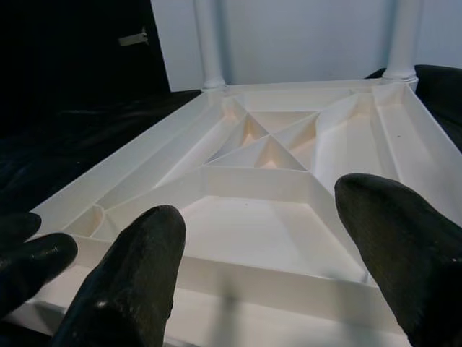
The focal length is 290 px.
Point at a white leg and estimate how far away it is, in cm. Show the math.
Location: (206, 10)
Opposite edges: (200, 45), (218, 43)
Size in pixels = √((218 - 200)² + (45 - 43)²) = 18 px
Actual size ≈ 3.6 cm
Depth = focal length · actual size / size in pixels = 290 · 3.6 / 18 = 58.0 cm
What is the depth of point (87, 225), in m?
0.243
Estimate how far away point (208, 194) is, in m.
0.305
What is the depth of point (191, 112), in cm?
48.1
